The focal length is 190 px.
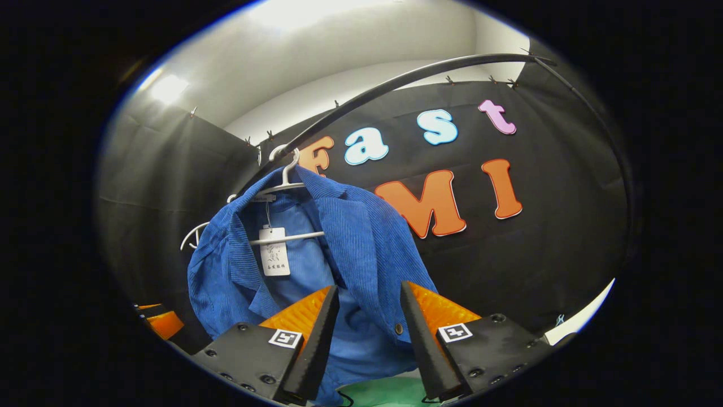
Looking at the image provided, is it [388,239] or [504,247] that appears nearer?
[388,239]

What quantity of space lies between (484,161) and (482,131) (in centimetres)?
21.2

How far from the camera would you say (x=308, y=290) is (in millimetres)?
280

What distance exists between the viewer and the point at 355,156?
0.924m

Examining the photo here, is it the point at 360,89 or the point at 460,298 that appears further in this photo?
the point at 360,89

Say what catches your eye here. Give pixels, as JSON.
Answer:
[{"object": "white hanger", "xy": [285, 186]}]

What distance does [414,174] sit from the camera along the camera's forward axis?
2.772 ft

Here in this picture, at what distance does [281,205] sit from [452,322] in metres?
0.322

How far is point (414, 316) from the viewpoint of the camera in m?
0.090

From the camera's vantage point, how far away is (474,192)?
757 millimetres

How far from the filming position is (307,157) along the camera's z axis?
3.298ft

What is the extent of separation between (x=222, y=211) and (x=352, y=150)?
0.786 metres

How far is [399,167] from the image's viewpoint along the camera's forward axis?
870 mm

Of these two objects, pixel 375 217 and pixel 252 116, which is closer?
pixel 375 217

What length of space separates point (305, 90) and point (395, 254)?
1929mm

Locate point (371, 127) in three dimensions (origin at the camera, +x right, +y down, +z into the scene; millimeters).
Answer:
(47, -511, 928)

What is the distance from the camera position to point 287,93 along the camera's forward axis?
146.9 centimetres

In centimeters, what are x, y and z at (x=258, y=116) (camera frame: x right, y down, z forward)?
(-116.2, -114.5, 152.9)
